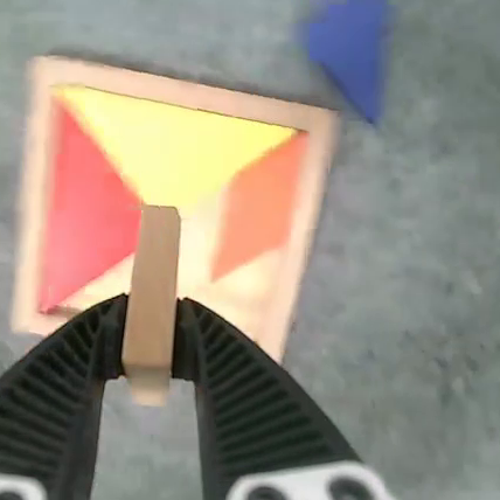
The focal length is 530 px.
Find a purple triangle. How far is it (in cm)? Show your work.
Location: (346, 36)
Edge pixels: (306, 27), (384, 36)
Apparent size = sqrt((384 - 306)**2 + (36 - 27)**2) = 79 px
Physical size ~ 3.0 cm
Distance from the camera = focal length * physical size / apparent size = 530 * 3.0 / 79 = 20.1 cm
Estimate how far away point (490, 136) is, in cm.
22.3
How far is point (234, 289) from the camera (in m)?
0.244
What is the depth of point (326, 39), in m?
0.209
